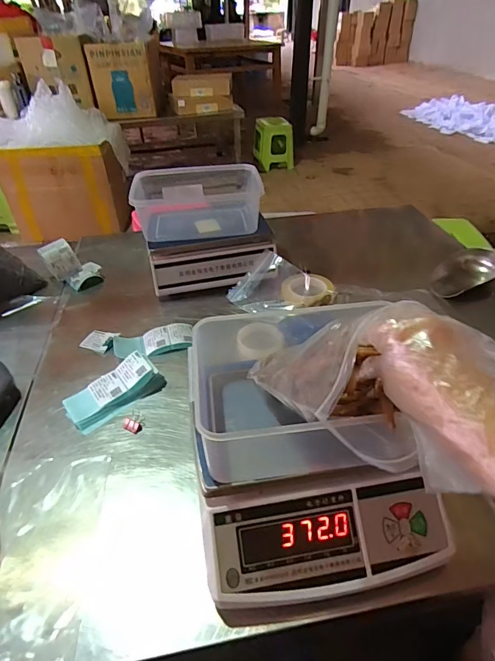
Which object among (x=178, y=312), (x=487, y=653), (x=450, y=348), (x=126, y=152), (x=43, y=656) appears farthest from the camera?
(x=126, y=152)

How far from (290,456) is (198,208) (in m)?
0.692

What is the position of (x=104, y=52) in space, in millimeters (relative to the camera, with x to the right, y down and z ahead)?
(-807, -1568, 2291)

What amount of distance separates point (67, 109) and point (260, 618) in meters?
2.301

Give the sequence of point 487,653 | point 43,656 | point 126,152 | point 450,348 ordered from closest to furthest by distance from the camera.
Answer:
point 450,348 → point 43,656 → point 487,653 → point 126,152

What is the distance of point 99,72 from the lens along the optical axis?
7.656 ft

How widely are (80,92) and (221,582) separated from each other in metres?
2.722

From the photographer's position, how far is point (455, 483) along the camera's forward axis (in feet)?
0.854

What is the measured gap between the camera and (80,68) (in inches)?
90.98

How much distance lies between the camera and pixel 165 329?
2.583 feet

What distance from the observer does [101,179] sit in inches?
81.81

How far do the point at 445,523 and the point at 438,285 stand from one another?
567mm

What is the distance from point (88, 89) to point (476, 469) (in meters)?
2.803

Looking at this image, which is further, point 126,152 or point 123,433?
point 126,152

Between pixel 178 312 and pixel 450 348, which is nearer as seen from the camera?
pixel 450 348

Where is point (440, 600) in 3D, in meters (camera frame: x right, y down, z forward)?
(0.381, 0.532, 0.800)

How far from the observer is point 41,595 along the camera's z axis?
45.0 cm

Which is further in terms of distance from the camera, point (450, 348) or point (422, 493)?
point (422, 493)

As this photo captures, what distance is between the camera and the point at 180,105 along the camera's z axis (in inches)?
97.11

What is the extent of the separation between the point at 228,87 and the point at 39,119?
44.98 inches

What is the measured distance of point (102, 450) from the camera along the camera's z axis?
1.944ft

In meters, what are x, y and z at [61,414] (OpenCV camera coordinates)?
(-0.297, 0.134, 0.648)

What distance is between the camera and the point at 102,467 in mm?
575
